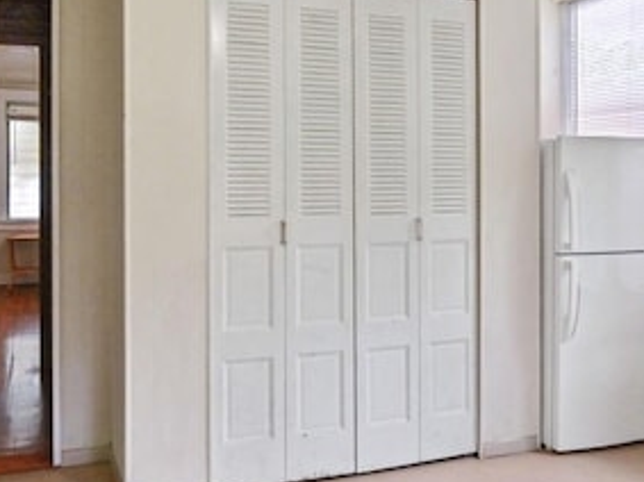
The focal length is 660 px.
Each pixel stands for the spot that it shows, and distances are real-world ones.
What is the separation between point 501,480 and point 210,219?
5.65ft

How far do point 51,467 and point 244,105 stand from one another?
1.87 meters

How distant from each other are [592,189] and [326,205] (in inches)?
52.9

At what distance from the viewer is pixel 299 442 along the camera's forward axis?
117 inches

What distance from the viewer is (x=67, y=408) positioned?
10.1 ft

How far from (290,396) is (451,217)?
1.12 meters

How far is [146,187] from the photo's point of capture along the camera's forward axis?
2.59m

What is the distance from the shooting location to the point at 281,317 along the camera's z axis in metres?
2.89

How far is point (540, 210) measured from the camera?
3.37 meters

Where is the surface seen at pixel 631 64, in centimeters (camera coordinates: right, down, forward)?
(167, -98, 367)

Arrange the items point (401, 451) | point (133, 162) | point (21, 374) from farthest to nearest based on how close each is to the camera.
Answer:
point (21, 374)
point (401, 451)
point (133, 162)

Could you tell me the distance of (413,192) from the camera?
310 centimetres

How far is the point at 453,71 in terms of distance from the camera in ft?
10.3

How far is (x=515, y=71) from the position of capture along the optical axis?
3262mm

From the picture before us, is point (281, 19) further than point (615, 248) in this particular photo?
No

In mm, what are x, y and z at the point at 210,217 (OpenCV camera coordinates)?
(-472, -108, 2708)

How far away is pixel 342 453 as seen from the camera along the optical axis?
10.0ft

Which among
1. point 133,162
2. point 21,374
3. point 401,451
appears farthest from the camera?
point 21,374

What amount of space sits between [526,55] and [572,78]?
0.91 metres

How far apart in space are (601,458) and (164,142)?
2.54 metres

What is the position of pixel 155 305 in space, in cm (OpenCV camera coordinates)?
(-68, 25, 265)

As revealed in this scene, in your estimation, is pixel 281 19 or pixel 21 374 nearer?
pixel 281 19

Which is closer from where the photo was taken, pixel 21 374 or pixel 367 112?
pixel 367 112
